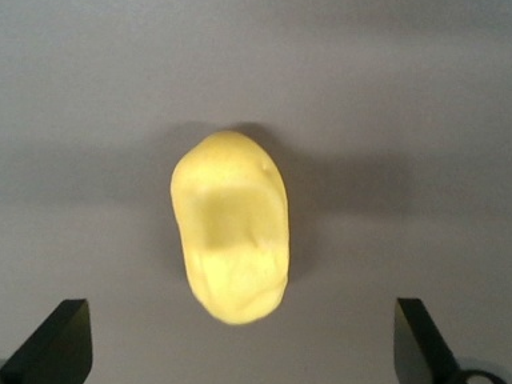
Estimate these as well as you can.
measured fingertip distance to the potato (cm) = 6
